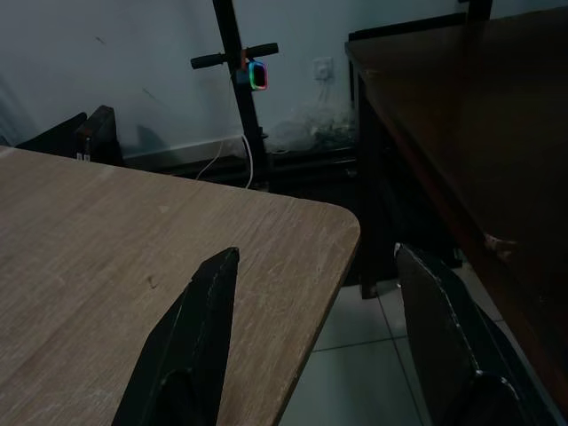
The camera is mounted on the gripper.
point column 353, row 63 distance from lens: 59.8 cm
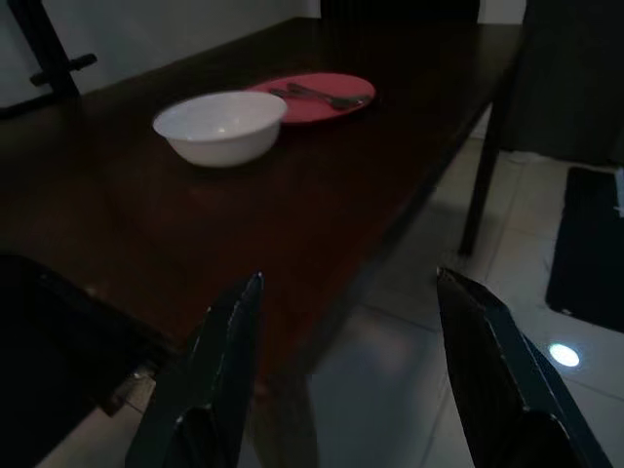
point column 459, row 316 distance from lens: 9.5 cm
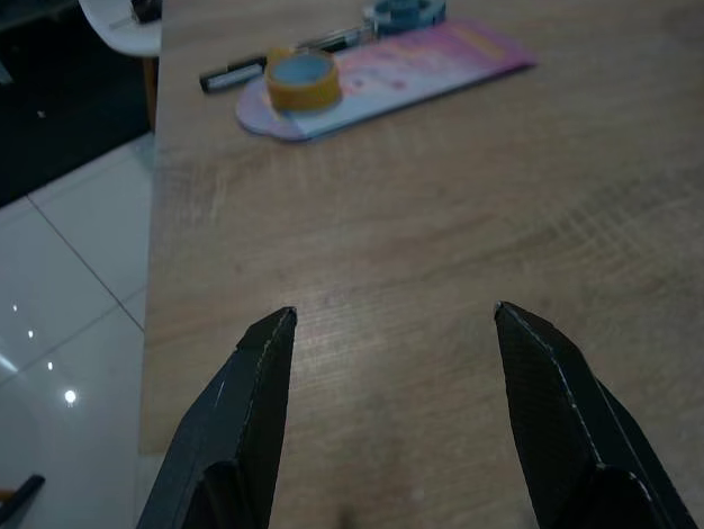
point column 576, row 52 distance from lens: 31.1 cm
